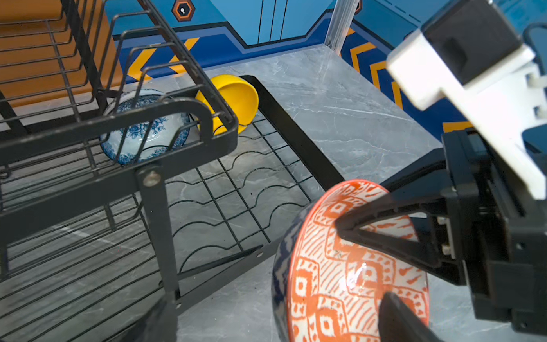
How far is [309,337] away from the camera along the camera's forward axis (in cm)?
16.8

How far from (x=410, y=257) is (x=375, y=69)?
0.68 metres

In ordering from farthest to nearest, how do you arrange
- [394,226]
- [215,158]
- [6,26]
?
[6,26] → [394,226] → [215,158]

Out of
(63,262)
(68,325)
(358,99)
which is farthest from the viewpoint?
(358,99)

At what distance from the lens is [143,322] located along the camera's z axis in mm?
79

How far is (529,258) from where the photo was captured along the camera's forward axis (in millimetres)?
112

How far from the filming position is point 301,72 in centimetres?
65.5

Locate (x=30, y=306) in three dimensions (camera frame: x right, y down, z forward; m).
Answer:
(-0.260, 0.135, 0.295)

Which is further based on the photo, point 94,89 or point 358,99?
point 358,99

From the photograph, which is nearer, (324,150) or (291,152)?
(291,152)

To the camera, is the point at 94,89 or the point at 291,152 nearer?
the point at 94,89

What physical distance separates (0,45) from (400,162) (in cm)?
70.2

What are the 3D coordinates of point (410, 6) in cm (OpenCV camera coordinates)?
(32.8, -36.8, 60.2)

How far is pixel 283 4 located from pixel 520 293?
676 mm

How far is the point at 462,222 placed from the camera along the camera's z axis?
0.14m

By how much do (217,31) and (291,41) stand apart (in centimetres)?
23.3

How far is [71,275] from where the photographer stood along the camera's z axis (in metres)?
0.32

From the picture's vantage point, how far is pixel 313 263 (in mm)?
181

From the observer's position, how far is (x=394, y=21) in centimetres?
64.6

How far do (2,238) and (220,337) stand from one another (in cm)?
25.6

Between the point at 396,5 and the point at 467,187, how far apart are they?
2.174 ft

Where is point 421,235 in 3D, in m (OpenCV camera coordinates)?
(0.103, 0.041, 0.182)

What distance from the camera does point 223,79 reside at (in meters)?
0.40
